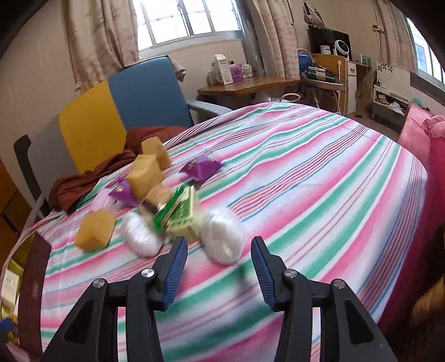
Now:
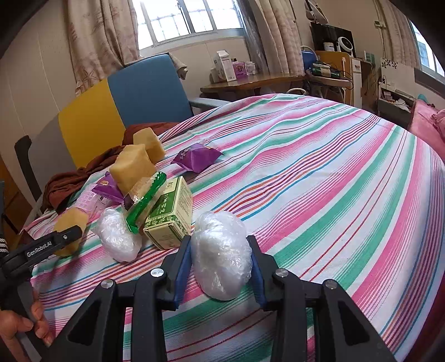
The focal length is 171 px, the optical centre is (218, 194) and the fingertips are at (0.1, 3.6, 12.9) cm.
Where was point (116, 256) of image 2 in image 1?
[140, 252]
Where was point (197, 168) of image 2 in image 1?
[202, 178]
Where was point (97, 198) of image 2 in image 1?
[112, 201]
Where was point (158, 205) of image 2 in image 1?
[176, 210]
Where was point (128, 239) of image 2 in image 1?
[152, 237]
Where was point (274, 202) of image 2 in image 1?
[266, 208]
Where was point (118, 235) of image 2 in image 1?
[144, 235]
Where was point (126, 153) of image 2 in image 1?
[139, 162]
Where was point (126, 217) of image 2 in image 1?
[153, 220]
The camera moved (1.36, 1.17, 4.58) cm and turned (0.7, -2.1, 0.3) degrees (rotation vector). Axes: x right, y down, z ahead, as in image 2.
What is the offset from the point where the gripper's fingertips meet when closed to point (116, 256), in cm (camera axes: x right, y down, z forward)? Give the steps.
In image 1: (140, 252)
Lens distortion: too large to triangulate
Depth ≈ 13.2 cm
Right of the camera ≈ -9.6 cm
Down from the camera ≈ 5.8 cm
From the fingertips = (right, down, depth) - fingertips = (-9.6, 5.8, 13.2) - (0.1, 3.6, 12.9) = (-9.7, 2.2, 0.3) cm
Between the fingers? no
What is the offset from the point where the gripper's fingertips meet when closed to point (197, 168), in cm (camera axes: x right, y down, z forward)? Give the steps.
In image 1: (202, 178)
Lens distortion: small
Without the rotation = (202, 178) rotated by (-0.7, 2.1, -0.3) degrees = (208, 180)
Parallax in y = 180 - 168 = 12 px
Pixels from centre = 180 - 194 = -14 px
Depth = (focal length · move down - pixels from centre · move ahead) / parallax = (171 · 1.17 - (-14) · 4.58) / 12 = (200.07 - (-64.12)) / 12 = 264.19 / 12 = 22.0 cm
Right of the camera = (x - centre x) · depth / focal length = (197 - 218) · 22.0 / 171 = -2.7 cm
Down from the camera = (y - centre y) · depth / focal length = (168 - 194) · 22.0 / 171 = -3.3 cm
From the fingertips = (right, down, depth) - fingertips = (-2.7, -3.3, 22.0) - (0.1, 3.6, 12.9) = (-2.8, -6.9, 9.1) cm
Between the fingers? no
